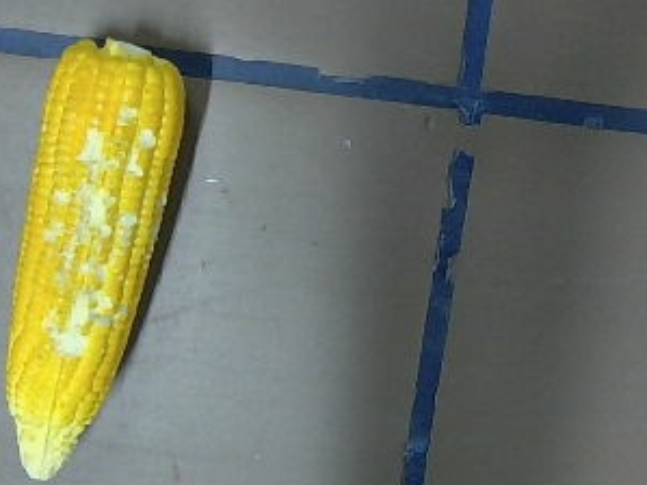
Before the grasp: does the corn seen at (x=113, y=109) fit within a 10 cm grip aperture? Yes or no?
Yes
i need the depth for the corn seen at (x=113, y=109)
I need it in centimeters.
35.9 cm
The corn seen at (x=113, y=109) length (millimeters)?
177 mm
